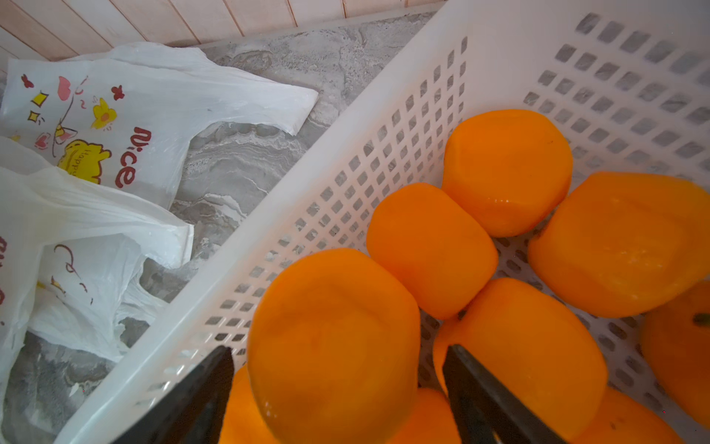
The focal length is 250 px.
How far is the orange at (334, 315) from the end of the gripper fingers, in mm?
17 mm
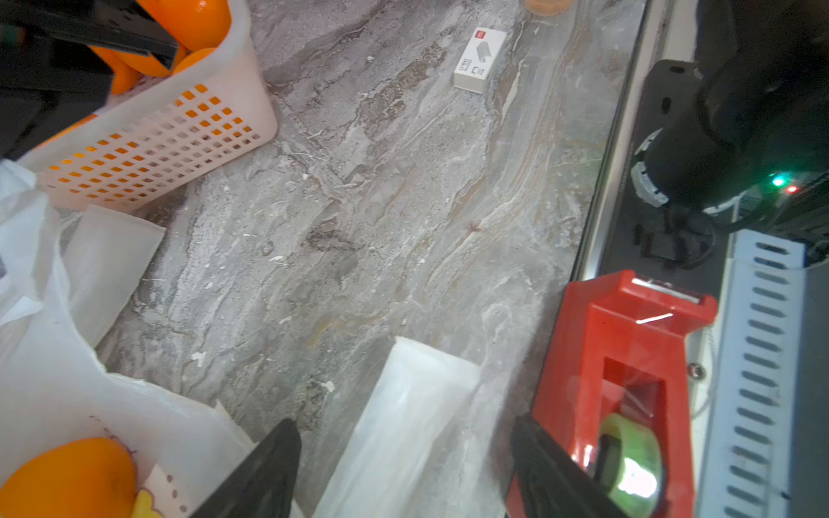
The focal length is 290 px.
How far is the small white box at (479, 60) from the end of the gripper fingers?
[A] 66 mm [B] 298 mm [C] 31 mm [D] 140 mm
B
